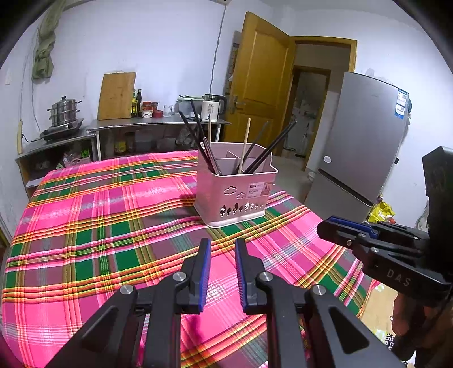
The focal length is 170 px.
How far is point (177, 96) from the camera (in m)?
1.480
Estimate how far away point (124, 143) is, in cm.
132.0
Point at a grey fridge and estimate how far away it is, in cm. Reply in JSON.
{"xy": [362, 145], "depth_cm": 78.8}
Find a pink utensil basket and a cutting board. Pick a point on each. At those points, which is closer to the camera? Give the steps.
Pink utensil basket: pixel (227, 198), depth ≈ 31.4 cm
Cutting board: pixel (117, 90), depth ≈ 108.5 cm
Compare the depths: 31.4 < 108.5
Closer to the camera: pink utensil basket
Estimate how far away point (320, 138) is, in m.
2.603
